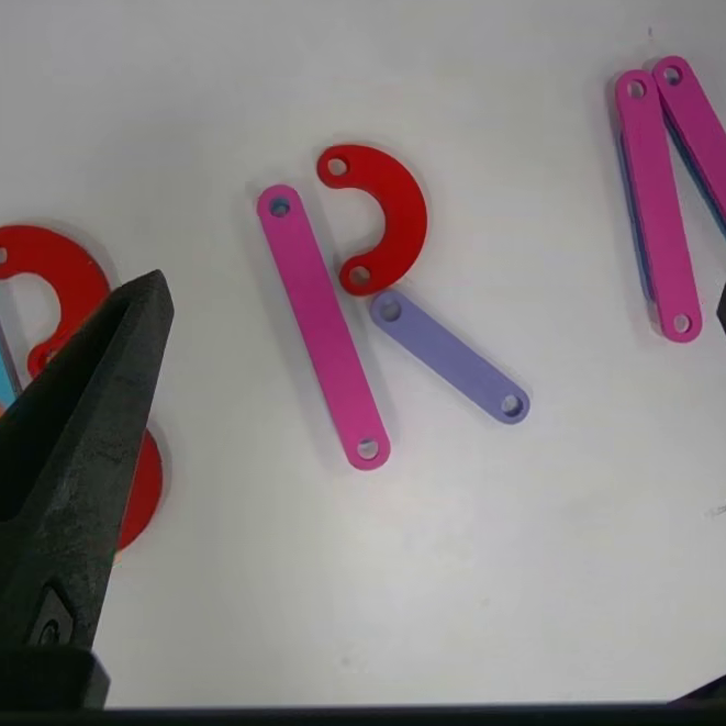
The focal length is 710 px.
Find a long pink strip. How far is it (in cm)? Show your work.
Location: (635, 90)
Edges: (631, 72), (682, 341)
Size in pixels = sqrt((682 - 631)**2 + (341 - 72)**2) = 274 px
Actual size ~ 13.0 cm
Depth = focal length * actual size / size in pixels = 710 * 13.0 / 274 = 33.7 cm
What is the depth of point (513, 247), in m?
0.334
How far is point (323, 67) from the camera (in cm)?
32.7
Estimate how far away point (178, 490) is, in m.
0.312
